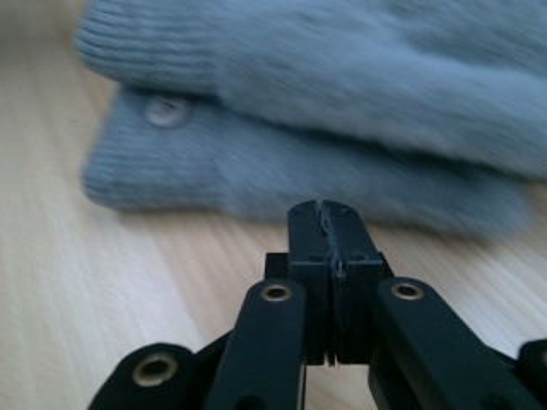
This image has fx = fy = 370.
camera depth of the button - 16 cm
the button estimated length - 2 cm
